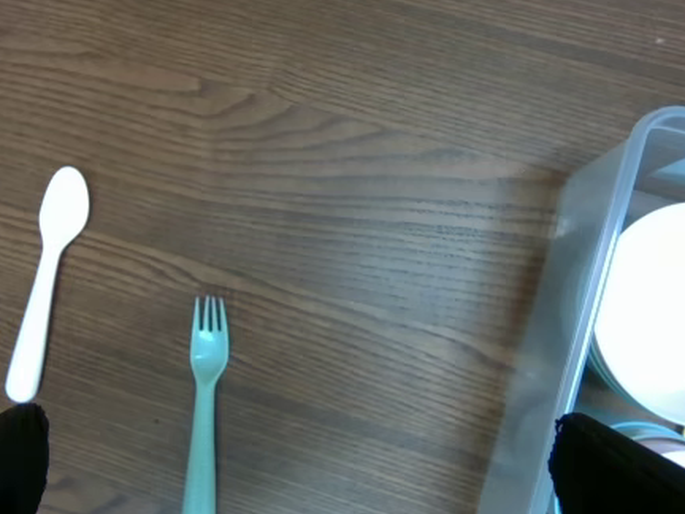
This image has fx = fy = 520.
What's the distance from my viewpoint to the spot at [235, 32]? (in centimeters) roughly 35.4cm
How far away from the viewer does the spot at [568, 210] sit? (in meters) roughly 0.339m
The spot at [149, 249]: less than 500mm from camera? yes
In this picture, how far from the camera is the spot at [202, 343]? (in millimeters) roughly 332mm
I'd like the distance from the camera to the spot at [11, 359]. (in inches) roughly 13.0in
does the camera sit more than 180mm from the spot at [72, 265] yes
